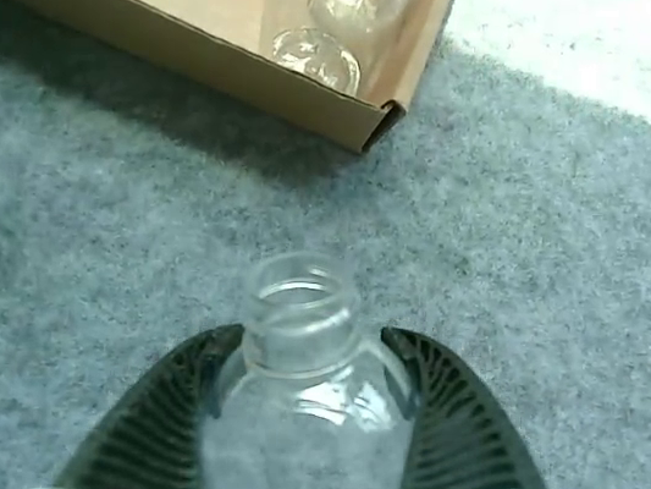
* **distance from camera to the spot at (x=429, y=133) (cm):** 21.5
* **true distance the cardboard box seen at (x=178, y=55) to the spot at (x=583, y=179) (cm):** 16.4
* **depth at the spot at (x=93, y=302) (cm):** 17.8
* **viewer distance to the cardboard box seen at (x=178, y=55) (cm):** 18.5
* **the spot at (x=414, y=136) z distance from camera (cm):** 21.4
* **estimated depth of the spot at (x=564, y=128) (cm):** 22.8
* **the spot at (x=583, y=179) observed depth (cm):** 22.4
